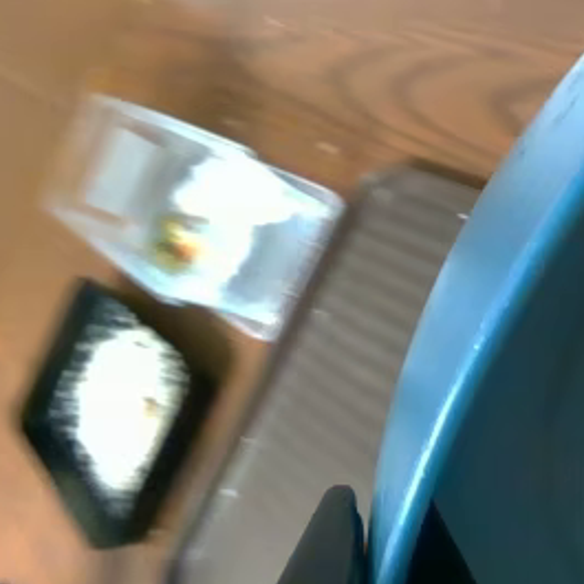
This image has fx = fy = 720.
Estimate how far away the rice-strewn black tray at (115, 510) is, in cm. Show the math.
Real span ~ 19.7 cm
Edges: (65, 505), (152, 327)
Apparent span = sqrt((152 - 65)**2 + (505 - 327)**2) = 198 px
Distance = focal length * real span / apparent span = 720 * 19.7 / 198 = 71.6 cm
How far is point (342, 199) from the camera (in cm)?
60.7
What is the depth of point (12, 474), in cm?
84.0
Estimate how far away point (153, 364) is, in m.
0.714
